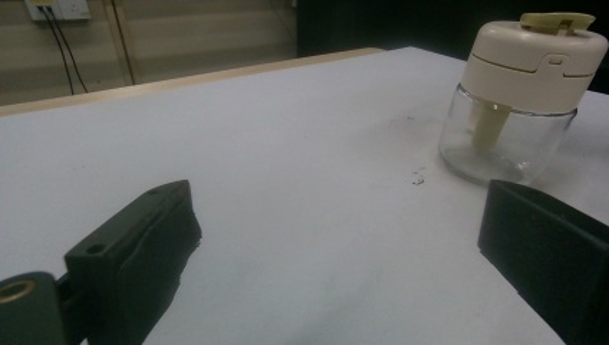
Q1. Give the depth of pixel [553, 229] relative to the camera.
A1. 0.068 m or so.

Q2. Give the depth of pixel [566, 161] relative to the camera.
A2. 0.302 m or so.

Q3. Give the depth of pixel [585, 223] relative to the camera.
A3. 0.065 m or so.

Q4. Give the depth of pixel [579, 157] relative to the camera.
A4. 0.311 m or so.

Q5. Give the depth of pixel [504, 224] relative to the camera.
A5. 0.081 m or so.

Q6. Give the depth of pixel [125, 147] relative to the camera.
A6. 0.273 m or so.

